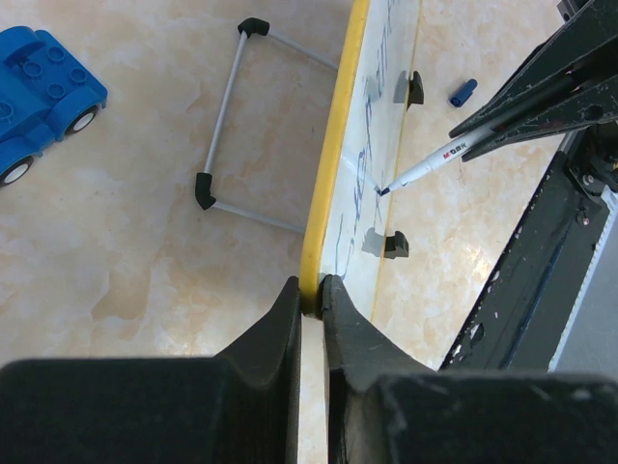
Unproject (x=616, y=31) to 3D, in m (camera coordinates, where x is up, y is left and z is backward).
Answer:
(0.085, -0.131, -0.174)

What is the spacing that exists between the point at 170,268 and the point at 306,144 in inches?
5.66

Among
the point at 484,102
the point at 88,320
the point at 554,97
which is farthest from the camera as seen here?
the point at 484,102

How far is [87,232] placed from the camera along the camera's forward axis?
25.9 centimetres

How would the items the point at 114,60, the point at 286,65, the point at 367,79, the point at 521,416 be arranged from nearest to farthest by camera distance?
the point at 521,416 < the point at 367,79 < the point at 114,60 < the point at 286,65

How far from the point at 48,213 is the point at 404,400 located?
274mm

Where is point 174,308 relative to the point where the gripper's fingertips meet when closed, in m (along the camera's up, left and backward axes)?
(-0.031, 0.091, -0.127)

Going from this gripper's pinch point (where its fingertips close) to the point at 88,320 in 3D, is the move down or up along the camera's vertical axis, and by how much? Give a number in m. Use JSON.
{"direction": "down", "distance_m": 0.034}

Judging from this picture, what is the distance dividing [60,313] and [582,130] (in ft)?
1.98

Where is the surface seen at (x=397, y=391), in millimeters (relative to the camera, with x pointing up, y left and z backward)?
(-13, -7, -33)

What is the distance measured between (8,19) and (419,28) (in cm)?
35.0

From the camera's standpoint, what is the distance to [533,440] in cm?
3.0

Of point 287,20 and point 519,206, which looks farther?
point 519,206

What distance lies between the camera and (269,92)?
330 millimetres

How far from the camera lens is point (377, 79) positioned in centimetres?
19.0

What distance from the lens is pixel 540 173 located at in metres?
0.49

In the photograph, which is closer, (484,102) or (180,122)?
(180,122)

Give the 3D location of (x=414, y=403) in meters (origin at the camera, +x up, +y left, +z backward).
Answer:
(-0.013, -0.008, -0.032)

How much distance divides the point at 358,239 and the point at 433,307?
21.3 centimetres

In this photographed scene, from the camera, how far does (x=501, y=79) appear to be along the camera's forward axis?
476 millimetres

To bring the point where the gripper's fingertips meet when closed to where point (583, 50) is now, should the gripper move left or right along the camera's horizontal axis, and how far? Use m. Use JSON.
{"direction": "right", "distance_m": 0.125}

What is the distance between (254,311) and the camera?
30.2cm

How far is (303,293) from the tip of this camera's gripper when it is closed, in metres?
0.02

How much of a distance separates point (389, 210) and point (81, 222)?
9.34 inches

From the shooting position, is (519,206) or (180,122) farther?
(519,206)

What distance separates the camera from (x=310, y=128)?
0.34m

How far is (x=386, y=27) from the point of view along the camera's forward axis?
19.4 cm
